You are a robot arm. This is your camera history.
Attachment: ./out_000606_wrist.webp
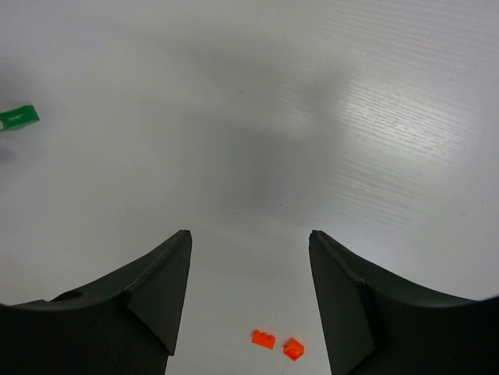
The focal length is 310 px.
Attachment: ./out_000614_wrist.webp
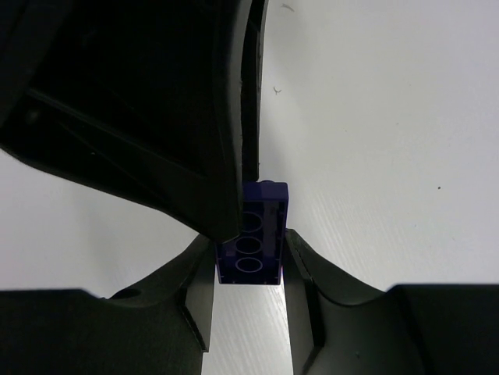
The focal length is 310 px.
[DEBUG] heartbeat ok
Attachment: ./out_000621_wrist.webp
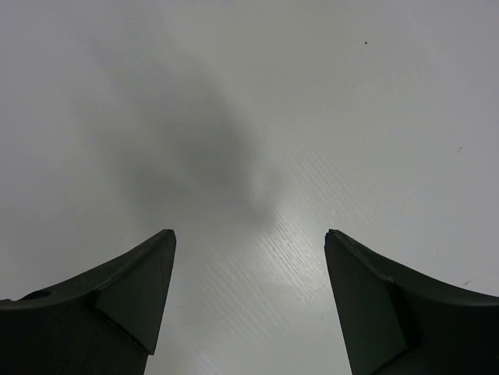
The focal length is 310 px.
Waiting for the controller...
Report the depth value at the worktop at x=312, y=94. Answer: approximately 0.284 m
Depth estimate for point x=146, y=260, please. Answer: approximately 0.110 m
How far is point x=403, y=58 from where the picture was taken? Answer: approximately 0.289 m
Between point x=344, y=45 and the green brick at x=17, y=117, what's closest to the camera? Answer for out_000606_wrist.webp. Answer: point x=344, y=45
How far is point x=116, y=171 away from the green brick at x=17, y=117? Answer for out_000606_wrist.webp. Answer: approximately 0.109 m
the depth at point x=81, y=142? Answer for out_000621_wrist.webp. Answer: approximately 0.269 m
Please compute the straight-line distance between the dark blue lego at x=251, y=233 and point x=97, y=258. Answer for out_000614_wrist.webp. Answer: approximately 0.219 m
